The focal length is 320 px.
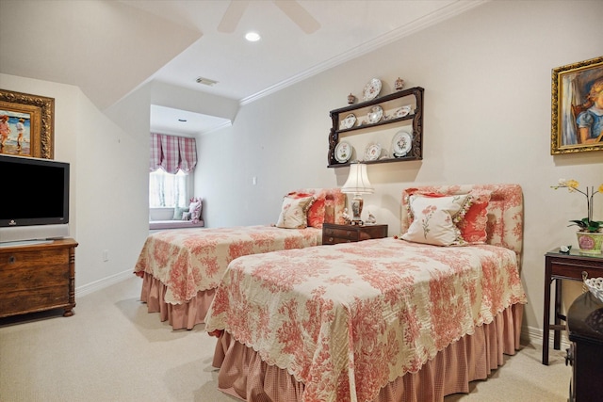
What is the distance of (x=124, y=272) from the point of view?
421 cm

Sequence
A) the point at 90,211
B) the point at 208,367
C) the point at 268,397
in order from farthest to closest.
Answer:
the point at 90,211 > the point at 208,367 > the point at 268,397

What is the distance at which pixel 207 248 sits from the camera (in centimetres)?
274

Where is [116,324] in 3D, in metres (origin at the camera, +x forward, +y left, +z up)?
(2.70, 1.54, -1.03)

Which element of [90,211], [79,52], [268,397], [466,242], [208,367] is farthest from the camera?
[90,211]

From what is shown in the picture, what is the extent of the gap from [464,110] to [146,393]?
3.04m

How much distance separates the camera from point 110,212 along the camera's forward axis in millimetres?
3945

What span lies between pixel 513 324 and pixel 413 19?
2688mm

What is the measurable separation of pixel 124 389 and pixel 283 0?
2789 mm

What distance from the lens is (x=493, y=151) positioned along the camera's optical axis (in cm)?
260

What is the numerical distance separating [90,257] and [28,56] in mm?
2059

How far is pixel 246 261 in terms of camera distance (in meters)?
1.81

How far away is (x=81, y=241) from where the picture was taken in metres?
3.50

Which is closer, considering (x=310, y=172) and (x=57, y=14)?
(x=57, y=14)

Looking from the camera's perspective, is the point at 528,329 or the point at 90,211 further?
the point at 90,211

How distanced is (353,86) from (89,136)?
119 inches

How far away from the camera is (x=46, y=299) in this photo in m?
2.76

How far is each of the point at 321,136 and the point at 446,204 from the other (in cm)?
201

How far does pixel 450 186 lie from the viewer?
2799 mm

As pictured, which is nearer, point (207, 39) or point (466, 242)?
point (466, 242)

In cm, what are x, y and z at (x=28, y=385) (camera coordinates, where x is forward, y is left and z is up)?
(180, 151, -102)

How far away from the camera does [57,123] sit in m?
3.24

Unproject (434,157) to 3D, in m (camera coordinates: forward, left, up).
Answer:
(2.98, -1.22, 0.40)
